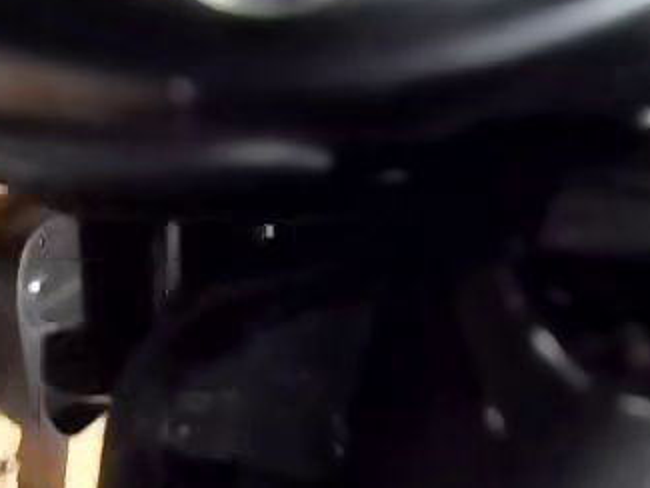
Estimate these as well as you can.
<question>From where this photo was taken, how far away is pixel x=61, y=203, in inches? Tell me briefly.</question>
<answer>Pixel x=61, y=203 appears at a camera distance of 2.8 inches.</answer>
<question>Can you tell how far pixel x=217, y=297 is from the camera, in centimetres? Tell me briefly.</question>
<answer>The distance between the lens and pixel x=217, y=297 is 8.7 centimetres.</answer>
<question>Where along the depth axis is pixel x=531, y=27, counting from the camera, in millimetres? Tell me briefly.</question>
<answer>Pixel x=531, y=27 has a depth from the camera of 49 millimetres.</answer>
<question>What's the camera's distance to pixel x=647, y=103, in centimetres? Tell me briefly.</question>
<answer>Pixel x=647, y=103 is at a depth of 5.4 centimetres.</answer>
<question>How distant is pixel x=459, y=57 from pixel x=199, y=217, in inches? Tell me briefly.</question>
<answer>Pixel x=199, y=217 and pixel x=459, y=57 are 1.5 inches apart.</answer>
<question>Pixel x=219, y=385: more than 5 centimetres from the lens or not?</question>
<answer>Yes.</answer>
